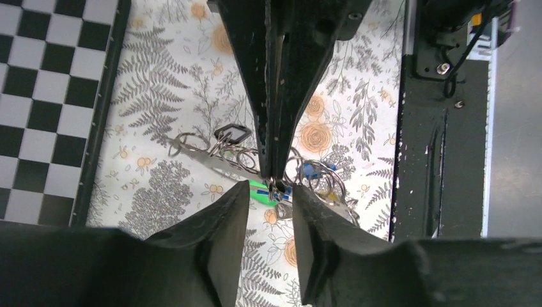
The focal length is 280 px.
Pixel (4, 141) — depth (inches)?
12.4 in
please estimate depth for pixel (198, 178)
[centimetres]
34.6 cm
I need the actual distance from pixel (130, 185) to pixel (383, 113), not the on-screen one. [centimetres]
34.0 cm
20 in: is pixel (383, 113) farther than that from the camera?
no
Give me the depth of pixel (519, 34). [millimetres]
384 mm
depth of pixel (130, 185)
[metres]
0.341 m
